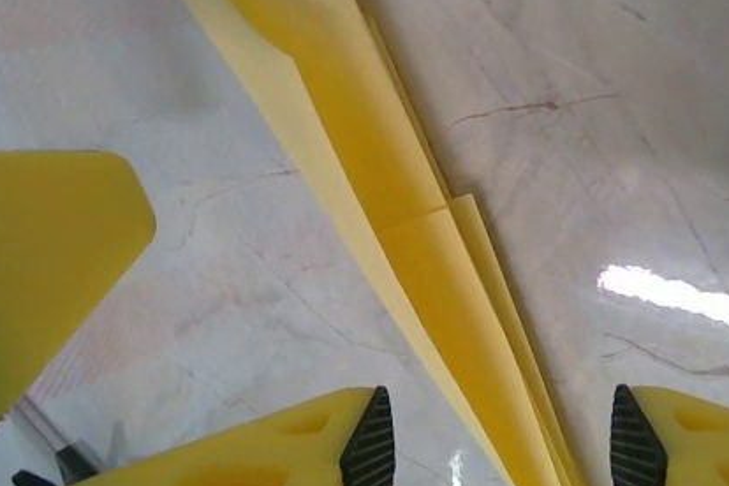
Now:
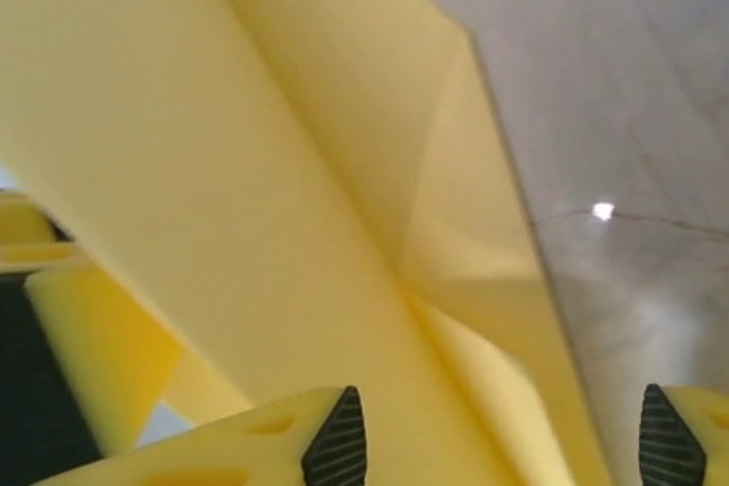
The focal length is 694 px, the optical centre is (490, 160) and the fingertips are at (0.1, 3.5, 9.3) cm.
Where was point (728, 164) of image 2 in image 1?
[524, 56]
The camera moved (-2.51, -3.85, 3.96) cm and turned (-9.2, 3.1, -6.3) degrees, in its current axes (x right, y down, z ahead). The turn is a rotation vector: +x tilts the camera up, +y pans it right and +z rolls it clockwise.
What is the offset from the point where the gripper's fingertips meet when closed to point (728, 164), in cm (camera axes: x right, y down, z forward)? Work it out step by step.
Same point in image 1: (524, 56)
Lens distortion: small
Corrected for the turn = (524, 56) rotated by (9.2, -3.1, 6.3) degrees = (505, -59)
Disparity in x = 505 − 728 = -223 px
Pixels from centre = 505 − 490 = 15 px
Depth = (focal length × move right − pixels from centre × move ahead) / disparity = (694 × (-2.51) − 15 × 3.96) / (-223) = (-1741.94 − 59.4) / (-223) = -1801.34 / (-223) = 8.1 cm
Right of the camera = (x − centre x) × depth / focal length = (728 − 490) × 8.1 / 694 = 2.8 cm
Down from the camera = (y − centre y) × depth / focal length = (164 − 160) × 8.1 / 694 = 0.0 cm
From the fingertips = (right, down, depth) − fingertips = (2.8, 0.0, 8.1) − (0.1, 3.5, 9.3) = (2.7, -3.5, -1.2) cm
Between the fingers? no
